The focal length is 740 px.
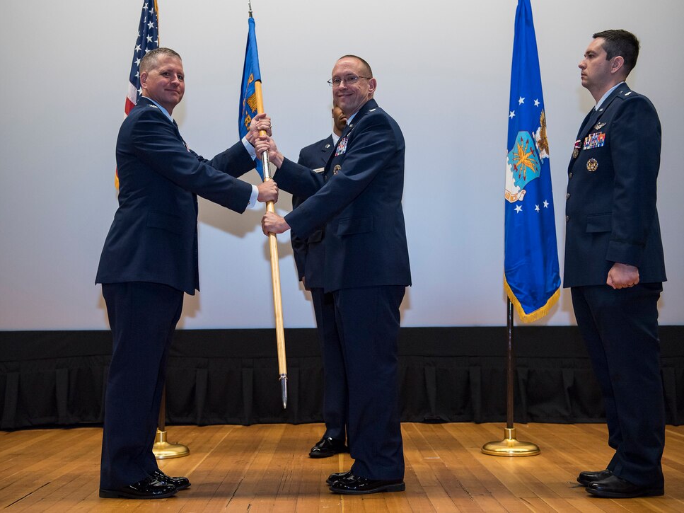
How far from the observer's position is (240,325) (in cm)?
506

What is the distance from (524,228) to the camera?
401 centimetres

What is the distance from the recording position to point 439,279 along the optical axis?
5113 millimetres

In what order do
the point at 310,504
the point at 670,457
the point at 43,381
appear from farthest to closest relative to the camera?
the point at 43,381
the point at 670,457
the point at 310,504

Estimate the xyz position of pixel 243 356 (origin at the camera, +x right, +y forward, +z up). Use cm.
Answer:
(-67, 498, -68)

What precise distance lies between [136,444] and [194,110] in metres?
2.87

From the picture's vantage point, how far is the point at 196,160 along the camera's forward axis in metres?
3.04

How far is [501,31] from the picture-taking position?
516 centimetres

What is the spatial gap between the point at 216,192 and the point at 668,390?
3.43 meters

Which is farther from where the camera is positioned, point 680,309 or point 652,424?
point 680,309

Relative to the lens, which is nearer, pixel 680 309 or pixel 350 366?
pixel 350 366

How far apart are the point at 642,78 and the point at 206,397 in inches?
147

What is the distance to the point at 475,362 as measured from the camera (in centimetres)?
499

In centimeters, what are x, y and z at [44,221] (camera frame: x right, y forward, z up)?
(-205, 504, 24)

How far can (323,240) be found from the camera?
157 inches

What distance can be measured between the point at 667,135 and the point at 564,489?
121 inches

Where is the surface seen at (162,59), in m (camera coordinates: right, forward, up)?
(-0.77, 3.12, 0.84)

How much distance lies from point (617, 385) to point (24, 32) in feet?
14.6

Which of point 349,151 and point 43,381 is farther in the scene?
point 43,381

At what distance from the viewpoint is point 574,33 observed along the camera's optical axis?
16.9 feet

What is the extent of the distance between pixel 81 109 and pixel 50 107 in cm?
22

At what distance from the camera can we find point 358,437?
2.94 metres

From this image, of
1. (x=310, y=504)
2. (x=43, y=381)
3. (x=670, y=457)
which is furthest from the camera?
(x=43, y=381)
